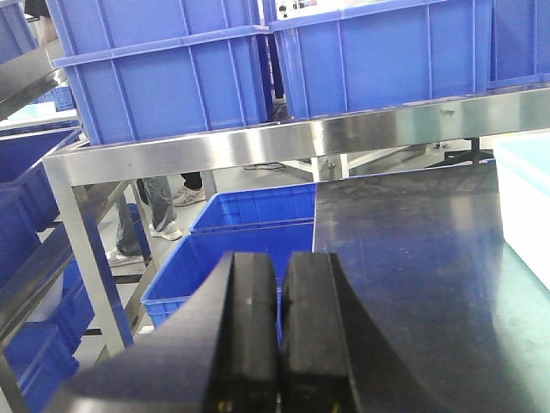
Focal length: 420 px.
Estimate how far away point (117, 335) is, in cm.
83.3
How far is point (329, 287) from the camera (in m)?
0.10
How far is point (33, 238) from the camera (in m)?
1.09
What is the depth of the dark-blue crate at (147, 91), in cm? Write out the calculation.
True size ≈ 32.0 cm
Edge pixels: (78, 103), (263, 73)
Size in the image = √((263 - 78)² + (103 - 73)²) = 187 px
Depth = focal length × true size / size in the image = 420 × 32.0 / 187 = 71.9 cm
